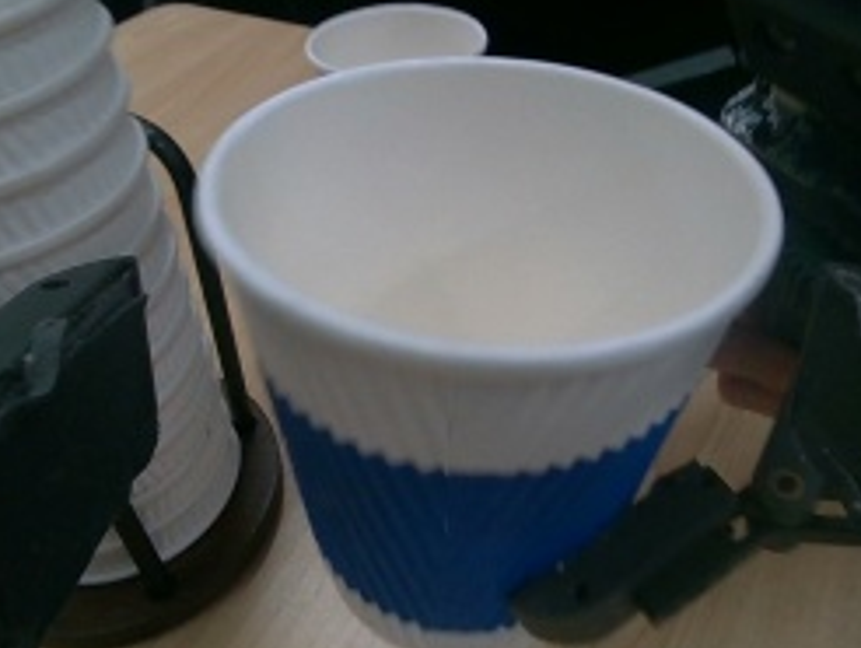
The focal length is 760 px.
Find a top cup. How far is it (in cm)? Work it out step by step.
Location: (372, 36)
Edges: (305, 44), (479, 23)
Span in the image = sqrt((479 - 305)^2 + (44 - 23)^2) = 175 px
Real span: about 7.9 cm
Depth = focal length * real span / span in the image = 760 * 7.9 / 175 = 34.3 cm
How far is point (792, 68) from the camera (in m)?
0.14
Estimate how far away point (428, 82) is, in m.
0.13
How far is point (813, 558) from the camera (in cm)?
24.4
